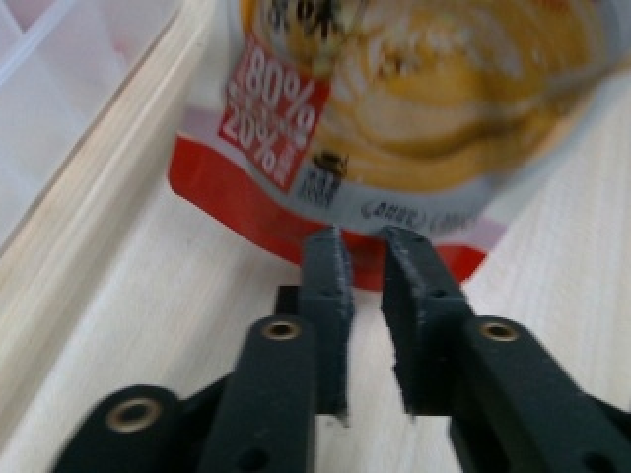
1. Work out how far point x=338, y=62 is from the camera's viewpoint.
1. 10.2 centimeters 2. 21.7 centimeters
1
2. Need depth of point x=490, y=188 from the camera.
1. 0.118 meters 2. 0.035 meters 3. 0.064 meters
1
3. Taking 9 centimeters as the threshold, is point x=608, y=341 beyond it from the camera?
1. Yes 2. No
1
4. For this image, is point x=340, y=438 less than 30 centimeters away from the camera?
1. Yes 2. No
1
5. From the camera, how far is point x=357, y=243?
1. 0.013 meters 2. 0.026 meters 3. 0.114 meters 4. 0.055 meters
3
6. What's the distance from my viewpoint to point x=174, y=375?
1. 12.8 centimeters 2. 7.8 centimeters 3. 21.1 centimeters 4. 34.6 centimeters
1
